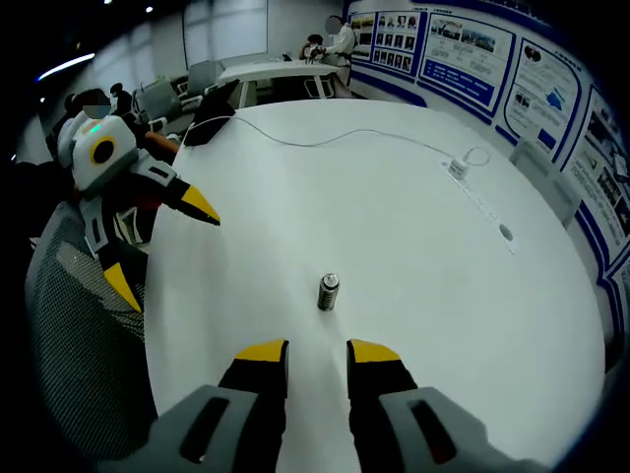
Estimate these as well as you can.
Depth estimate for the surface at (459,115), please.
1547 mm
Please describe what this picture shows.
The picture shows a wide-angle view of a white table bearing a small silvery cylinder and a white cable, with yellow-tipped gripper fingers in the foreground, another similar gripper at the left, and people, chairs and blue-bordered wall posters in the background.
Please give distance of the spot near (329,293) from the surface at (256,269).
97 mm
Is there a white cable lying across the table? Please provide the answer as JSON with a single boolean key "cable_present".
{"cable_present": true}
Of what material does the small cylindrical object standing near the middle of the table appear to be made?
It appears to be made of shiny, silvery metal.
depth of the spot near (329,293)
159 mm
